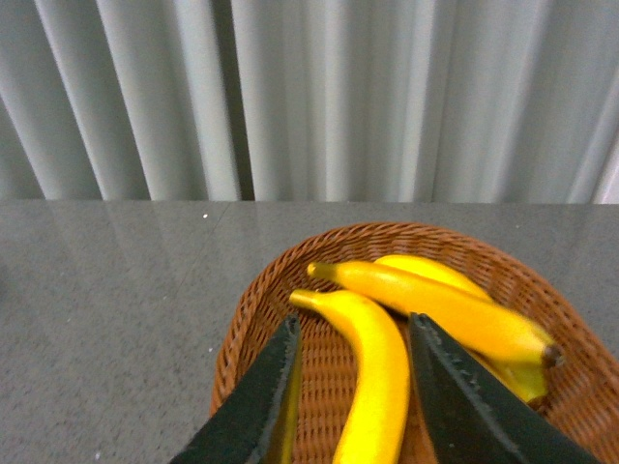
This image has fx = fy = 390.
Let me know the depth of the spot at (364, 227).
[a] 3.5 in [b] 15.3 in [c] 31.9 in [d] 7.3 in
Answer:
b
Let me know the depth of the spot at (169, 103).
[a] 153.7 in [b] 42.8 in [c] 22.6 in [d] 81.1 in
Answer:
c
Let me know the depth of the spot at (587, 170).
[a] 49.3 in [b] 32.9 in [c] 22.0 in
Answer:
c
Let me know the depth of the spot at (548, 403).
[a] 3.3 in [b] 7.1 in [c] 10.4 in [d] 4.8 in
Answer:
c
